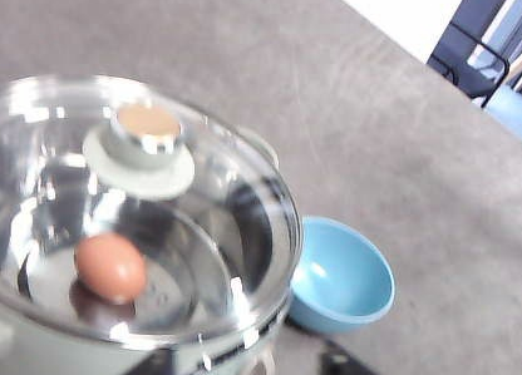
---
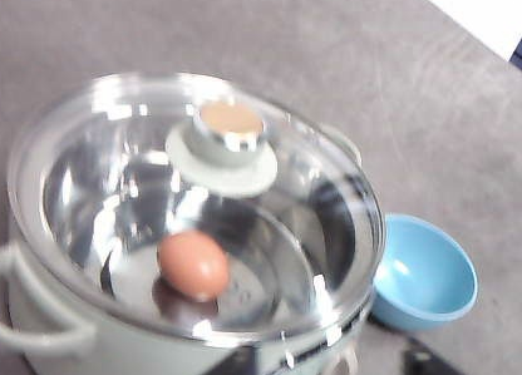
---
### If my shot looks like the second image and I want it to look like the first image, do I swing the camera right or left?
Right

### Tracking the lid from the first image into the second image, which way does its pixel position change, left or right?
Right

